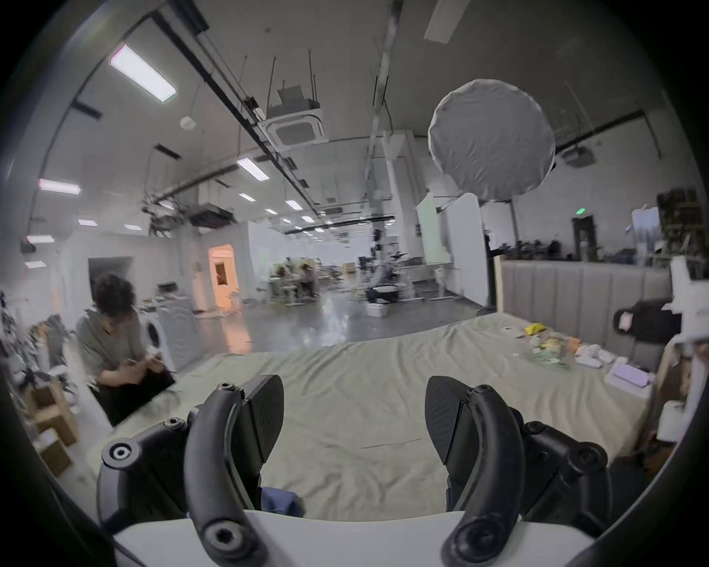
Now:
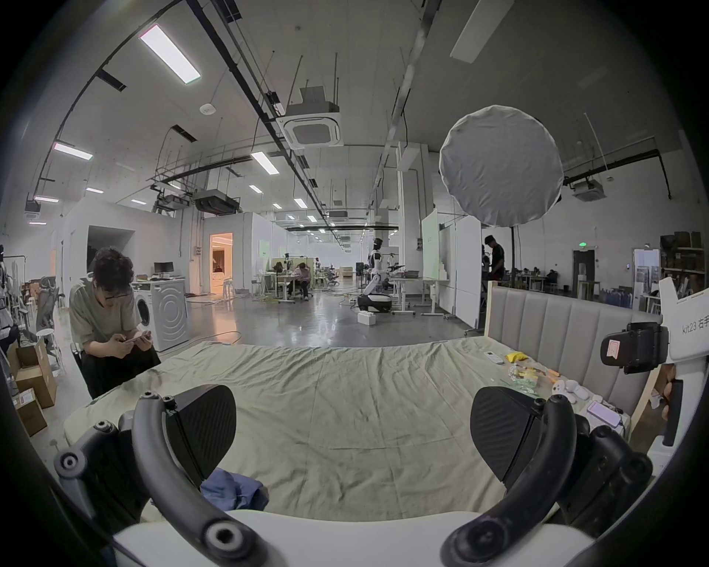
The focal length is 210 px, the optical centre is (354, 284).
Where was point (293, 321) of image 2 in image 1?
[303, 323]
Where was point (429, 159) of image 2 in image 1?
[416, 144]
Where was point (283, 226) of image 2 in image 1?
[279, 230]
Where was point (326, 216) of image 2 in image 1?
[321, 215]
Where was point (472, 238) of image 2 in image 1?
[470, 219]
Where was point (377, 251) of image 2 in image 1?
[377, 242]
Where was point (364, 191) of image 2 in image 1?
[355, 184]
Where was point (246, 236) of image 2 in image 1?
[244, 246]
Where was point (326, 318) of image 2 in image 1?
[336, 316]
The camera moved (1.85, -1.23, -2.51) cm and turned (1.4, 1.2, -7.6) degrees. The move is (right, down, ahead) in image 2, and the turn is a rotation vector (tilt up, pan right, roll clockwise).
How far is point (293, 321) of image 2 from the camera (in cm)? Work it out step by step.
Same point in image 1: (303, 323)
Lens distortion: small
Without the rotation = (303, 323) rotated by (-1.4, -1.2, 7.6) degrees = (293, 321)
Parallax in x = 293 - 293 = 0 px, too small to triangulate
Depth ≈ 370.3 cm
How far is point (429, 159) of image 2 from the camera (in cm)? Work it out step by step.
Same point in image 1: (416, 144)
Lens distortion: too large to triangulate
Depth ≈ 620.1 cm
